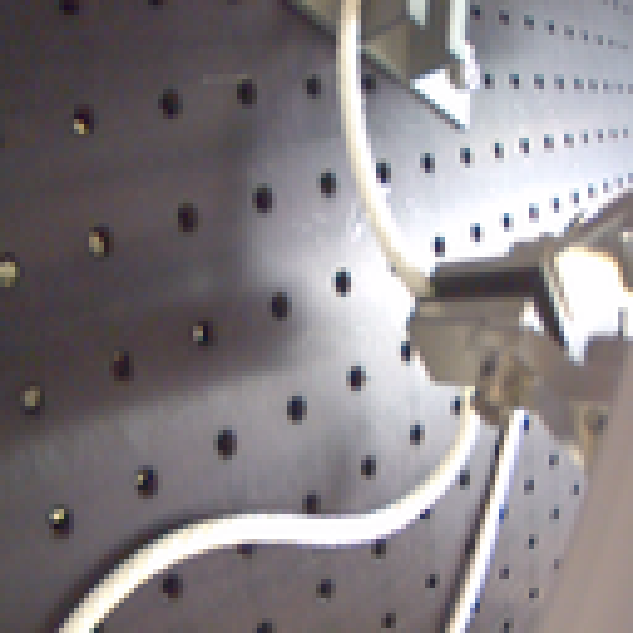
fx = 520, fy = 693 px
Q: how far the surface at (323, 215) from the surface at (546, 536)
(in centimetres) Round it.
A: My estimate is 19 centimetres.
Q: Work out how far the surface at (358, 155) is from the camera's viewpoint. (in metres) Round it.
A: 0.14 metres.
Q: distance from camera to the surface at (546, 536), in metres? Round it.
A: Around 0.26 metres.
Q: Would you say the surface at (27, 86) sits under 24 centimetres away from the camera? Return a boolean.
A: True
